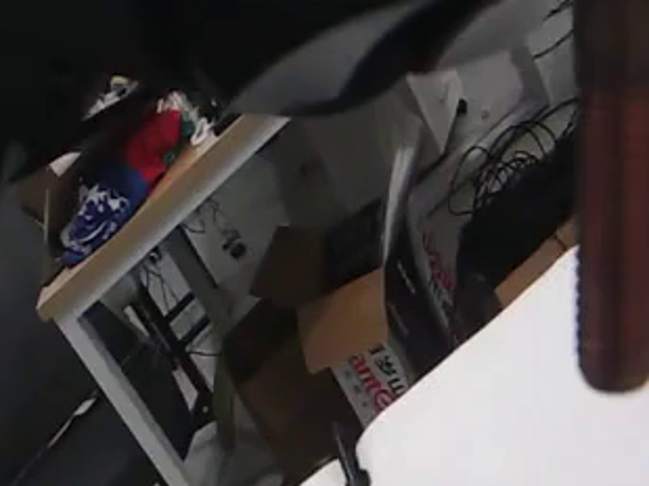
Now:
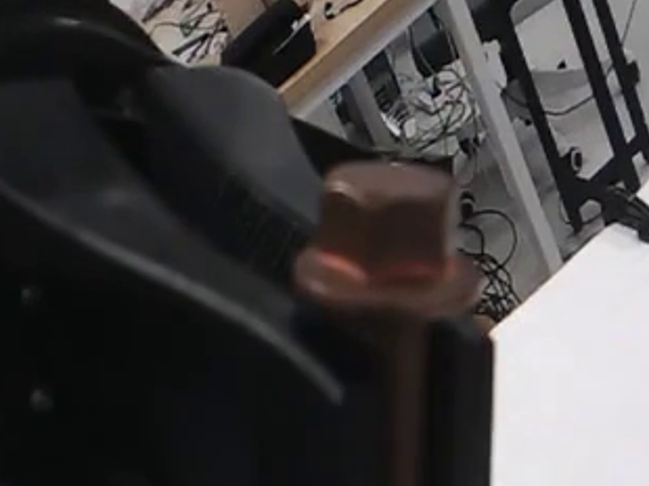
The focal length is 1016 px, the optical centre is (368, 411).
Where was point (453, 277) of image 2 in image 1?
moved
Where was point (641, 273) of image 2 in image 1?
out of view
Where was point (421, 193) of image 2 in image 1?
moved
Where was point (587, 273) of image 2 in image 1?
out of view
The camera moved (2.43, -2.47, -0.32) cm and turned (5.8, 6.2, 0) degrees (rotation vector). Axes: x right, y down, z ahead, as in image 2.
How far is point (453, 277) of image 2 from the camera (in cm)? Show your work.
Match in image 1: it moved, so can't triangulate
Estimated depth: about 8.8 cm
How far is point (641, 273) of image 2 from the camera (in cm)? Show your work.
Match in image 1: out of view, so can't triangulate
Estimated depth: about 62.6 cm
